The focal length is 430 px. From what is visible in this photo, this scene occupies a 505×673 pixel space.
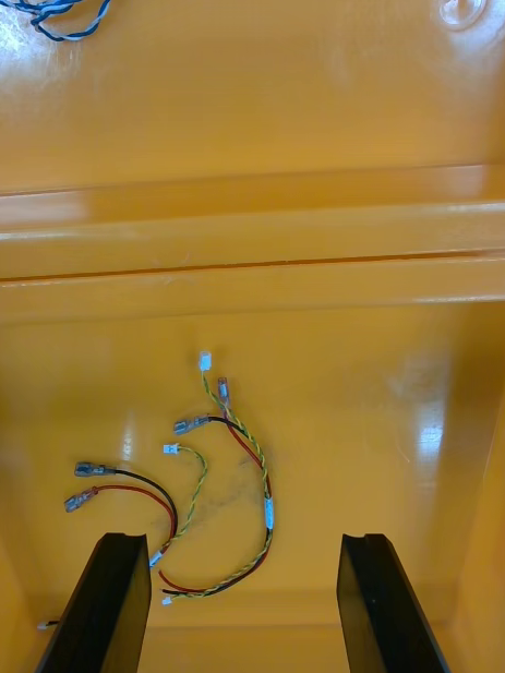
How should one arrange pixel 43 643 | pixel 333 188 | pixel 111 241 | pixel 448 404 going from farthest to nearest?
pixel 43 643
pixel 448 404
pixel 333 188
pixel 111 241

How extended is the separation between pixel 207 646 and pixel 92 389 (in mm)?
216

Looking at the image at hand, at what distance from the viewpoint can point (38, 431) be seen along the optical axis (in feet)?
0.763

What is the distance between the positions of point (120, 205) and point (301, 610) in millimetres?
294

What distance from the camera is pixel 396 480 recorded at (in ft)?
0.823

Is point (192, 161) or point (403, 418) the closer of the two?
point (192, 161)

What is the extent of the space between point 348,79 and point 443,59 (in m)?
0.036

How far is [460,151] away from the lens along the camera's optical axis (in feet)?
0.580

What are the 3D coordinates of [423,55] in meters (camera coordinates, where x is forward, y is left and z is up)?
(0.163, -0.065, 0.107)

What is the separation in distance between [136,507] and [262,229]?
20.1cm

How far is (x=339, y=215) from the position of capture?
124 mm

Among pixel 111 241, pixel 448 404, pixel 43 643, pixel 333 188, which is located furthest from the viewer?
pixel 43 643

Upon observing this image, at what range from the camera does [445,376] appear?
22.2 centimetres

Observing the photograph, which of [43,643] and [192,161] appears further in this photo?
[43,643]

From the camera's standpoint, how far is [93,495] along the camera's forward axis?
0.819 feet

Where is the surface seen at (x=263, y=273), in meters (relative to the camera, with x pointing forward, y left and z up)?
(0.131, -0.003, 0.019)

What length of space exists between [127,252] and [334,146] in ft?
0.328

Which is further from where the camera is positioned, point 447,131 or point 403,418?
point 403,418

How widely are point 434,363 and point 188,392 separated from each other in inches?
4.98

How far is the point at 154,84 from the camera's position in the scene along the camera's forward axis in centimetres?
16.5

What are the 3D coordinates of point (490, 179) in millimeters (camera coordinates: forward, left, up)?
(155, -86, 57)

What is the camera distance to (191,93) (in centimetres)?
16.7

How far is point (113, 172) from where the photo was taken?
0.586 feet
